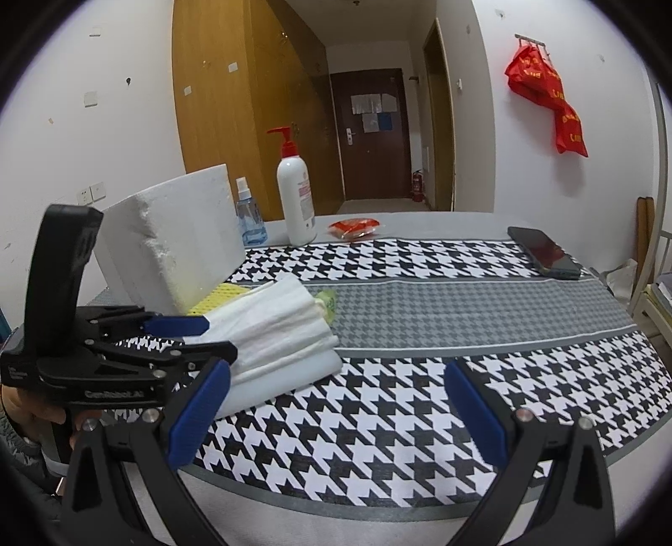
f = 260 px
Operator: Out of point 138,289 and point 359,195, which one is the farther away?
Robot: Looks like point 359,195.
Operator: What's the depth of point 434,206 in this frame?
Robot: I'd say 2.71 m.
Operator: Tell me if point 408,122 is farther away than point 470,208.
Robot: yes
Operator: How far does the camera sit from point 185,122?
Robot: Maybe 1.20 m.
